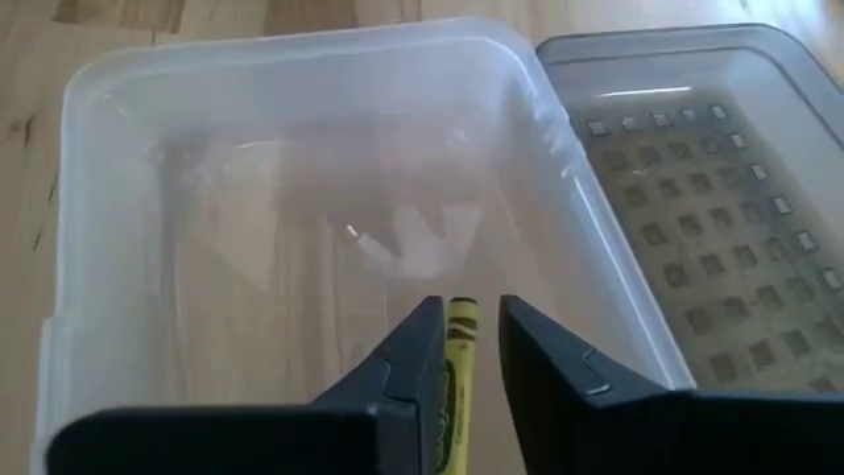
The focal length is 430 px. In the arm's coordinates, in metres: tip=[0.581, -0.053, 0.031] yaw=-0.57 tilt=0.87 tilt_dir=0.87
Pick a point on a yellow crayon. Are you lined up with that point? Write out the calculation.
Yellow crayon: pixel (462, 314)
Going straight down, the gripper lands at: (455, 332)
Gap right in the picture ≈ 0.002 m
Gap up in the picture ≈ 0.005 m
Picture right, in the arm's axes = (cos(yaw), sin(yaw)) = (cos(-0.57), sin(-0.57)) = (0.842, -0.540)
Picture up, in the arm's axes = (-sin(yaw), cos(yaw)) = (0.540, 0.842)
Move = gap right * picture right + gap up * picture up = 0.002 * (0.842, -0.540) + 0.005 * (0.540, 0.842) = (0.004, 0.003) m
Goal = tip + move = (0.581, -0.053) + (0.004, 0.003) = (0.585, -0.050) m
Distance to move = sqrt(0.004^2 + 0.003^2) = 0.005 m
Lined up (within 0.02 m)? 0.005 < 0.02, so yes
